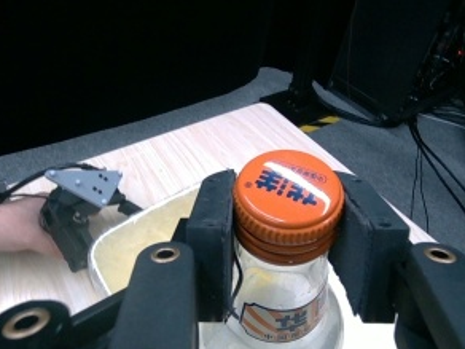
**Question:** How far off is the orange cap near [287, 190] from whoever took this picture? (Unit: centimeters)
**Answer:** Approx. 8.8 cm.

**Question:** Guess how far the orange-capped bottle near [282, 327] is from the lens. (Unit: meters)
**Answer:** Approx. 0.099 m.

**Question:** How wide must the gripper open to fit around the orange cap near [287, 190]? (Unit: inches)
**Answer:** Approx. 1.0 in.

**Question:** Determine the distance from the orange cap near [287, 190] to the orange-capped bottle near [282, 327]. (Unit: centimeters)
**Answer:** Approx. 4.1 cm.

